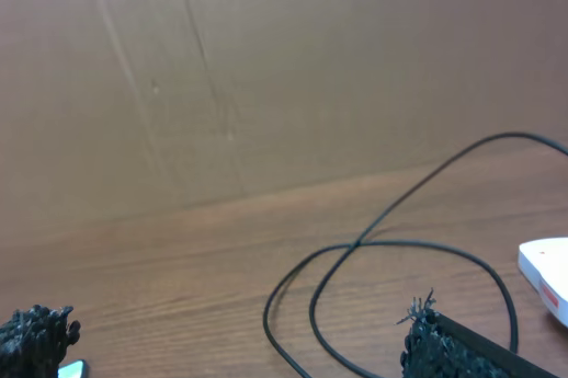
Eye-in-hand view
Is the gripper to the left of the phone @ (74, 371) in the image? No
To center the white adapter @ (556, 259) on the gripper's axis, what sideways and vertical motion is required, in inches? You'd move 10.5 in to the right and 4.0 in down.
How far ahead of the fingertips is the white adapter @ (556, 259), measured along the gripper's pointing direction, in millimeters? The white adapter @ (556, 259): 180 mm.
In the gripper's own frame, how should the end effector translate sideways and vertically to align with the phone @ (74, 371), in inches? The sideways and vertical offset from the gripper's axis to the phone @ (74, 371) is 7.0 in to the left and 10.0 in down.
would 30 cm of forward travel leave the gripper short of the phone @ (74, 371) No
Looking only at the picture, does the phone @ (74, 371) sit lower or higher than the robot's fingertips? The phone @ (74, 371) is lower in the picture.
